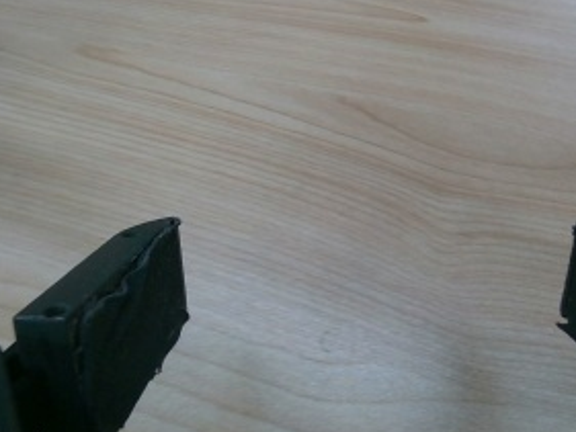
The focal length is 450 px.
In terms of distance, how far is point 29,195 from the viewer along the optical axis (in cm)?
16.6

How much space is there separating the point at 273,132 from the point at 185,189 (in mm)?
39

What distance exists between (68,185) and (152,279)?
10.0 centimetres

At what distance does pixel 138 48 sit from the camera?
198 mm

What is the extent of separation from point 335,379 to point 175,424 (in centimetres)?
4.5

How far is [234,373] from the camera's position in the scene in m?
0.13

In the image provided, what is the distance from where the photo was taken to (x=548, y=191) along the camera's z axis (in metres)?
0.15

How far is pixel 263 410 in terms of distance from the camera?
12.4cm

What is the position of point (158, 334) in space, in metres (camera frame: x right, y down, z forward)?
(-0.024, 0.022, 0.087)

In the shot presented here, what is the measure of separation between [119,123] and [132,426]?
0.11 m

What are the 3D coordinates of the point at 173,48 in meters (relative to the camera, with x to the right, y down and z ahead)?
(-0.049, -0.073, 0.197)

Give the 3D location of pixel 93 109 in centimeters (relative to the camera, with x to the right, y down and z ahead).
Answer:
(-7.6, -4.2, 18.3)

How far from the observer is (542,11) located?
190 mm

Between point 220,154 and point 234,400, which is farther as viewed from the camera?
point 220,154

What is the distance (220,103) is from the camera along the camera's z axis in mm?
178

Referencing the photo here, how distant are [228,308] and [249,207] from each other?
0.115ft

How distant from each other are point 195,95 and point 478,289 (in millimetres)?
129

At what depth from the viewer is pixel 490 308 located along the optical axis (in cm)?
13.0

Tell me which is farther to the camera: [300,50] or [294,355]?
[300,50]

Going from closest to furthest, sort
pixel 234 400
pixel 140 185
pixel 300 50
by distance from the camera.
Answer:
1. pixel 234 400
2. pixel 140 185
3. pixel 300 50

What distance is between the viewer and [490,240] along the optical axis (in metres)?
0.14

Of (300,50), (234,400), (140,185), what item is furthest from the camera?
(300,50)

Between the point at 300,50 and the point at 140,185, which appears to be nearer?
the point at 140,185
